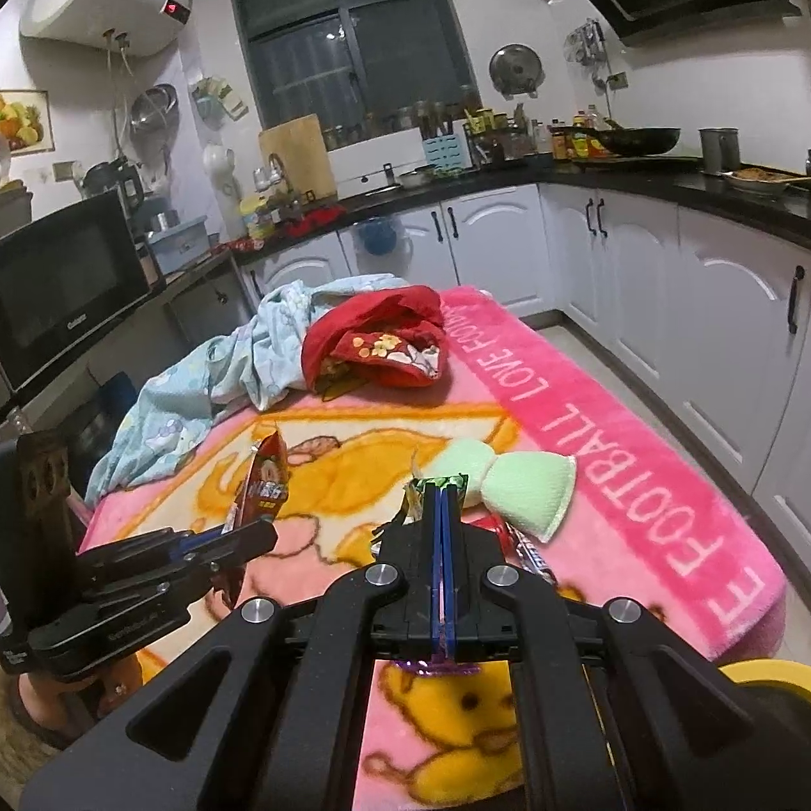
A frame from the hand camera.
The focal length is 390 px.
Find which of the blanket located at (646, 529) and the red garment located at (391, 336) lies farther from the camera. The red garment.
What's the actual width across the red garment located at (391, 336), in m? Approx. 0.129 m.
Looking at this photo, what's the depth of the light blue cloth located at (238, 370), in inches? Approx. 22.6 in.
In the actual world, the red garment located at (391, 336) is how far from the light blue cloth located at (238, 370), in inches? Approx. 10.7 in.
